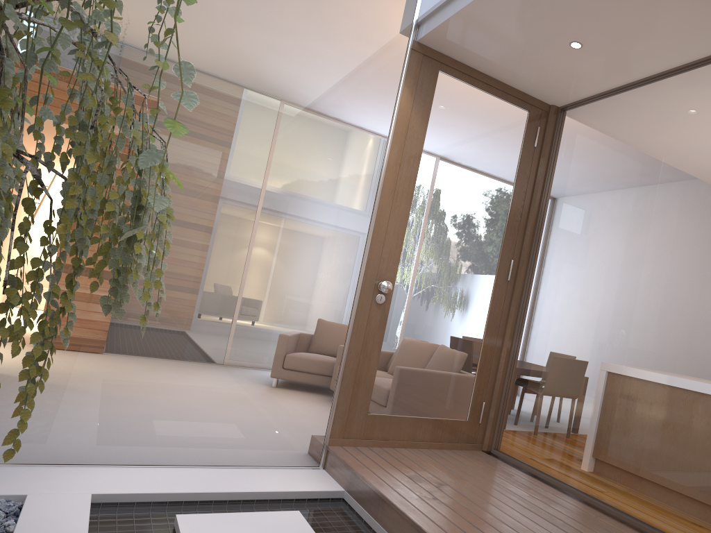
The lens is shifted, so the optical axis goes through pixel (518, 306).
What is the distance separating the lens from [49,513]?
2.21m

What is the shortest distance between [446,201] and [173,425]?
6.41 ft

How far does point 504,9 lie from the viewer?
3004 millimetres

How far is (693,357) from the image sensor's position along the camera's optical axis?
2.83 metres

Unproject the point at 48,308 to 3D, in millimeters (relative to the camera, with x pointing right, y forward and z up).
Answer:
(-865, 1071, -5)

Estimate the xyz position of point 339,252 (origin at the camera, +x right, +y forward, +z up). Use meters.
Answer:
(-1.05, 3.37, 0.31)

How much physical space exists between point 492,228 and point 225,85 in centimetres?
175

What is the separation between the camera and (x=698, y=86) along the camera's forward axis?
3.13m

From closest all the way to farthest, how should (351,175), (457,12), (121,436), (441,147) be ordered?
1. (121,436)
2. (457,12)
3. (351,175)
4. (441,147)

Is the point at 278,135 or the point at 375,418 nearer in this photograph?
the point at 278,135

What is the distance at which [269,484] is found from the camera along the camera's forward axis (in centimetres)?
297

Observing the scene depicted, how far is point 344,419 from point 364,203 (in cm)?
128

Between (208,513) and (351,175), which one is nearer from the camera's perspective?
(208,513)

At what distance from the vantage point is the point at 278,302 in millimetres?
3199

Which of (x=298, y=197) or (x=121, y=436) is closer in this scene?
(x=121, y=436)

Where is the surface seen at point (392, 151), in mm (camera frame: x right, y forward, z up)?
(-779, 3496, 924)

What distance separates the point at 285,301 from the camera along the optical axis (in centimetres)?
322

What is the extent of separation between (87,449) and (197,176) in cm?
140

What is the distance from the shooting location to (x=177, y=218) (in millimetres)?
2899

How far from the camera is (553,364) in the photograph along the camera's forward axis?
3.68m

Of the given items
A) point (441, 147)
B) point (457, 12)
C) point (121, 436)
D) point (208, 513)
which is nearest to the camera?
point (208, 513)

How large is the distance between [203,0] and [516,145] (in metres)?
1.95

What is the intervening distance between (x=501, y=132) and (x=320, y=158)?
1240mm
